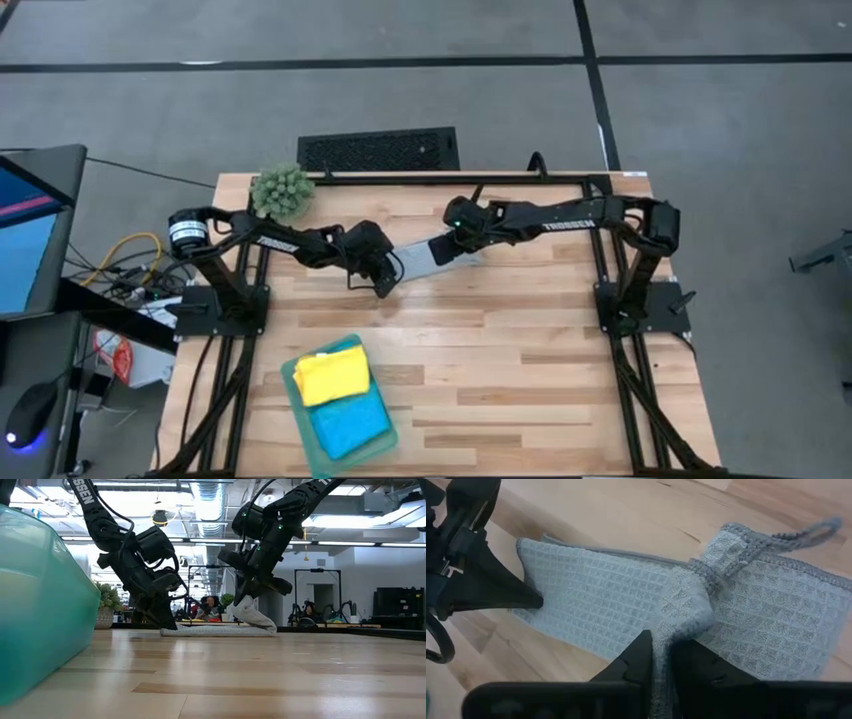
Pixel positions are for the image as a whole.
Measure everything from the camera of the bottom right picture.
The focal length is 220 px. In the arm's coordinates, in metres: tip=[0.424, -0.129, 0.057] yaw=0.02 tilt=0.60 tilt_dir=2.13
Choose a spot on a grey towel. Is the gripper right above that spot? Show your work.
Grey towel: at (625, 605)
Spot straight below the gripper: (680, 634)
Offset right in the picture ≈ -0.042 m
Offset up in the picture ≈ 0.023 m
Picture right, in the arm's axes = (cos(yaw), sin(yaw)) = (cos(0.02), sin(0.02)) = (1.000, 0.020)
Picture up, in the arm's axes = (-sin(yaw), cos(yaw)) = (-0.020, 1.000)
Move = offset right × picture right + offset up × picture up = -0.042 × (1.000, 0.020) + 0.023 × (-0.020, 1.000) = (-0.042, 0.022) m
Goal = tip + move = (0.424, -0.129) + (-0.042, 0.022) = (0.382, -0.107) m
Distance to move = √((-0.042)² + 0.022²) = 0.047 m
Lined up (within 0.02 m)? 0.047 ≥ 0.02, so no
